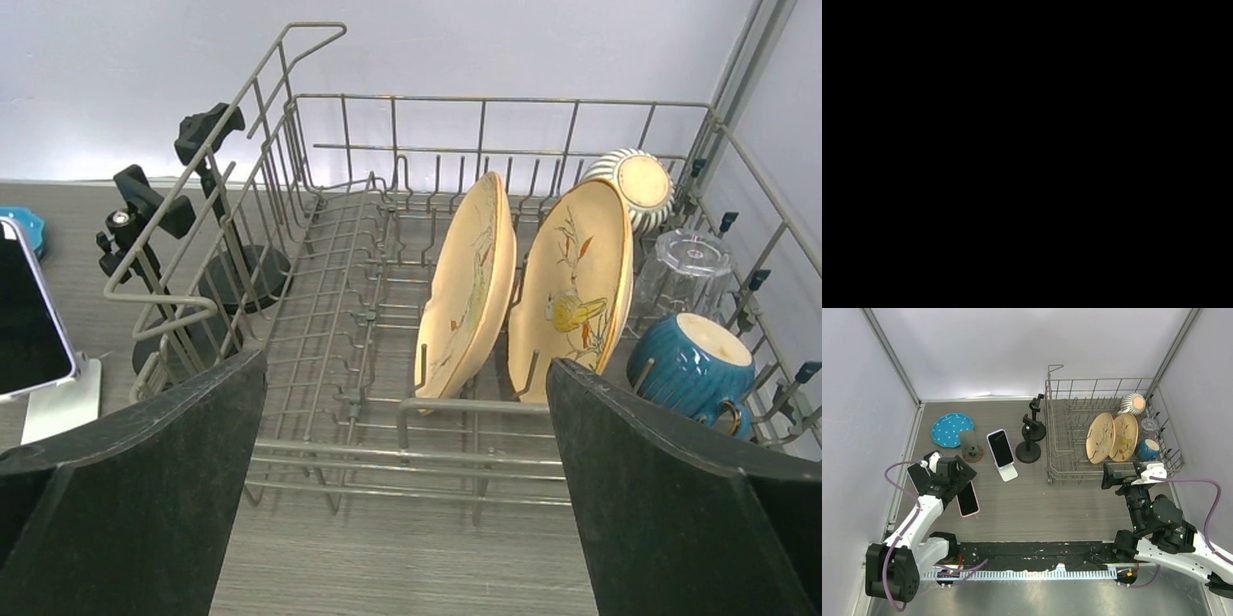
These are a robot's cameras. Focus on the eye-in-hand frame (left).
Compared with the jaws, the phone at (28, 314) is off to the left.
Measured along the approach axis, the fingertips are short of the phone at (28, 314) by 7 inches.
